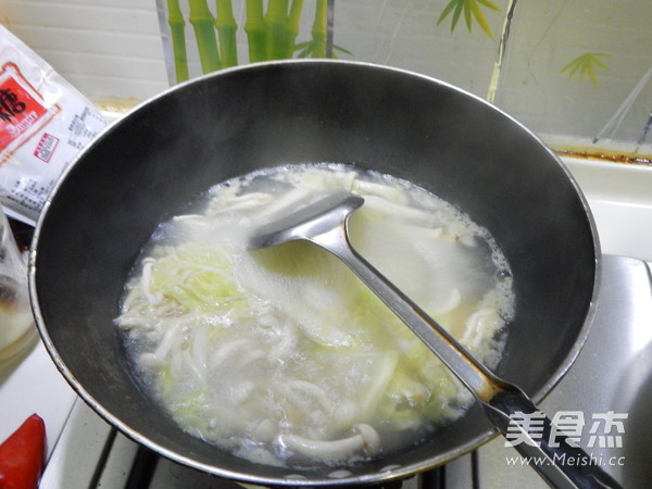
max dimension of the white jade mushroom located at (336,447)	5.0cm.
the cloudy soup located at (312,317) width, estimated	22.4cm.
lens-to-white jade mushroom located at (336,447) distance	44.5cm.
